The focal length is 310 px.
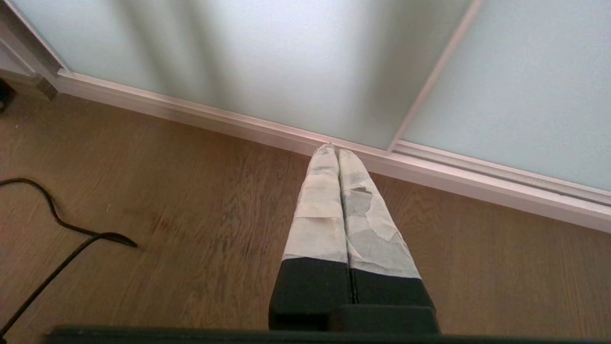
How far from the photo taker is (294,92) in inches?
24.63

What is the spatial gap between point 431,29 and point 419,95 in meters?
0.134

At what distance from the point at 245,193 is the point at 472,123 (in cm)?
51.8

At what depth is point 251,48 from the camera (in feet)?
1.800

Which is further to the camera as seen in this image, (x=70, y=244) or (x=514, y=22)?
(x=70, y=244)

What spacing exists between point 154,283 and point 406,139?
24.76 inches

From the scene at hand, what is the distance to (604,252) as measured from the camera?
30.34 inches

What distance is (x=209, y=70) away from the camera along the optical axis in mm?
633

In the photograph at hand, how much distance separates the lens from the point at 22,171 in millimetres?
734

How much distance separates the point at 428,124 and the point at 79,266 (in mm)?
796

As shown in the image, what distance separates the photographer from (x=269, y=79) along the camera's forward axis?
0.609m

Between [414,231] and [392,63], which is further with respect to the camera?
[414,231]

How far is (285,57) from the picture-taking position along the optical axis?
1.799 feet

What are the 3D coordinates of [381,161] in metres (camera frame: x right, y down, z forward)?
(0.184, -0.030, 0.755)

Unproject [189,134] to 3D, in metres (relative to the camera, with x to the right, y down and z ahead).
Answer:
(-0.311, -0.105, 0.811)

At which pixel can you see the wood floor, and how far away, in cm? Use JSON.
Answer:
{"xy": [191, 215], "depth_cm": 72.1}

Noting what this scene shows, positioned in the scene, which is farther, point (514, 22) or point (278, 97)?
point (278, 97)

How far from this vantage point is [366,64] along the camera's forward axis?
0.515 m
